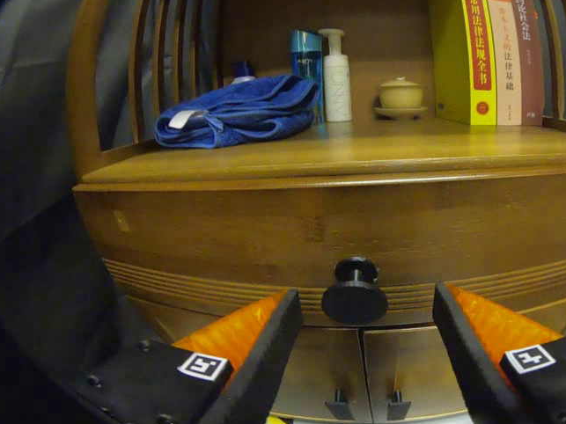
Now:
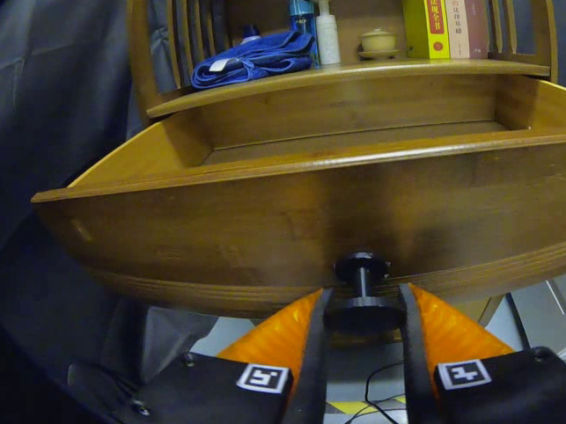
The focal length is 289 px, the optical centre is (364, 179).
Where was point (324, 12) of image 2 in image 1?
[334, 51]
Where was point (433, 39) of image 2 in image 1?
[477, 97]
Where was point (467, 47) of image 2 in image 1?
[519, 111]
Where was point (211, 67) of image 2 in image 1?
[172, 121]
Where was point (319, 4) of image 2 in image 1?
[328, 40]
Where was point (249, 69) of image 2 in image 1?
[216, 130]
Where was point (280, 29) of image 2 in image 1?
[278, 69]
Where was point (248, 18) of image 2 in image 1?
[244, 53]
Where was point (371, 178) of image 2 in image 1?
moved
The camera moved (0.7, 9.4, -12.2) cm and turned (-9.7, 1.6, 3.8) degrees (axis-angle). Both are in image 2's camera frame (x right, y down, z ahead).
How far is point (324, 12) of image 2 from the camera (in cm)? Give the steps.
Match in image 1: (334, 51)
Lens distortion: too large to triangulate
Depth by eye: about 51.1 cm
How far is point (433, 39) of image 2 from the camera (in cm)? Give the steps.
Match in image 1: (477, 97)
Lens distortion: too large to triangulate
Depth by eye: about 44.1 cm
